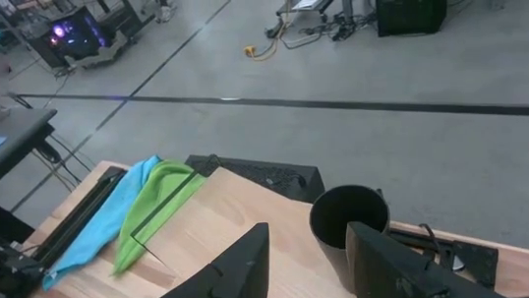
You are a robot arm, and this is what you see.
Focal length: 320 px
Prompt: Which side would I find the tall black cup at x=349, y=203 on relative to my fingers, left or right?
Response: right

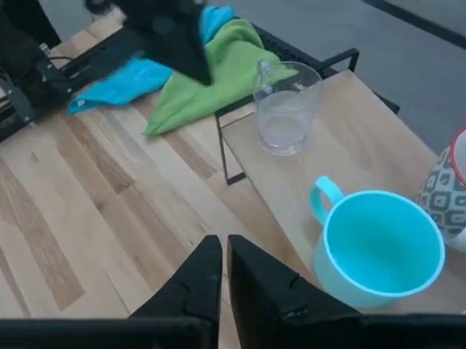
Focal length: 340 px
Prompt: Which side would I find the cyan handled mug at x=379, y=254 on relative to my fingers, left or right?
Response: right

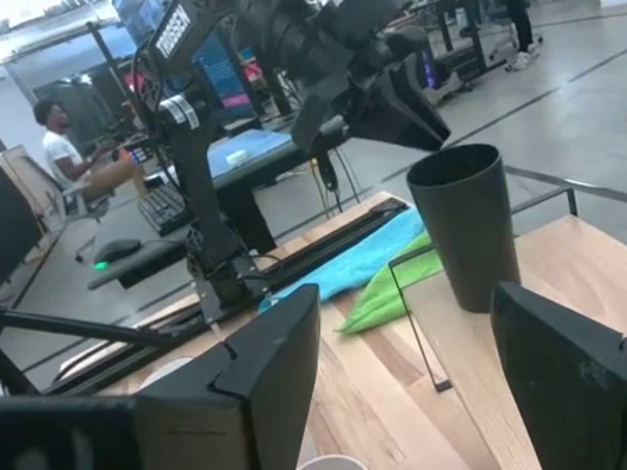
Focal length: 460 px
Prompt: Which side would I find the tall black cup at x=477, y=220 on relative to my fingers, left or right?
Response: right

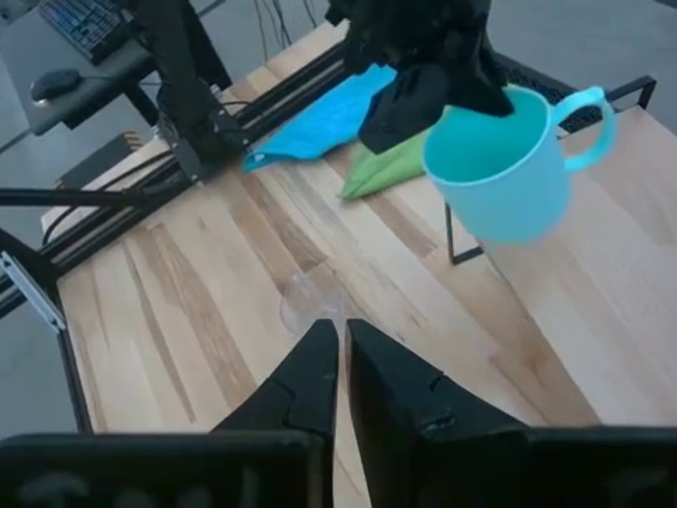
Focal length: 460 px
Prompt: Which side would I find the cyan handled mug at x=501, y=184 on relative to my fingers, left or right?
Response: right

